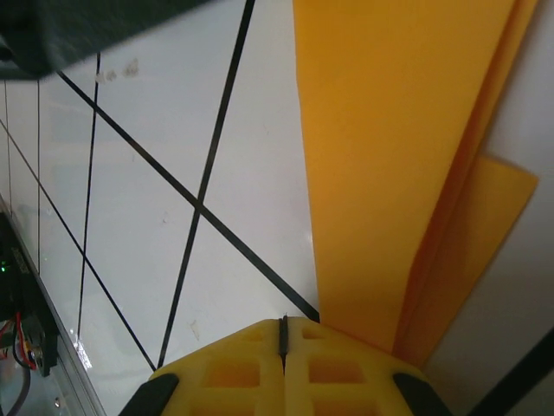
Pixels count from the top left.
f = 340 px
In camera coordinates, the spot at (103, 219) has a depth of 19.3 centimetres.
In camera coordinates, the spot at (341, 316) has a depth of 8.3 centimetres.
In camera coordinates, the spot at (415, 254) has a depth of 6.9 centimetres.
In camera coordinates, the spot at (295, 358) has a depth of 6.9 centimetres.
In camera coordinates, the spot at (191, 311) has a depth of 14.1 centimetres.
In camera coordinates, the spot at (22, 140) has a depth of 29.3 centimetres.
